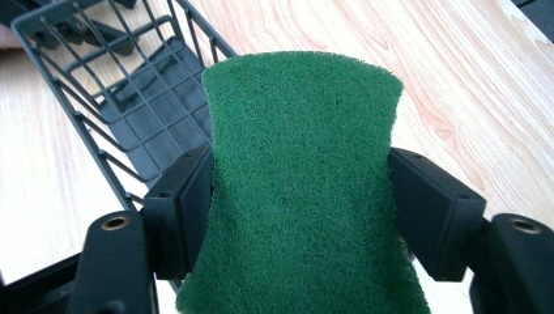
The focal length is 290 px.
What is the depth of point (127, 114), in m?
0.21
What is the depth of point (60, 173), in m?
0.23
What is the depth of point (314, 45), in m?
0.29
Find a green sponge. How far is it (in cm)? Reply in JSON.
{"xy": [302, 254], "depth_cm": 8.2}
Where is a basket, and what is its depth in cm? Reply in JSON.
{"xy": [120, 98], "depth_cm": 23.3}
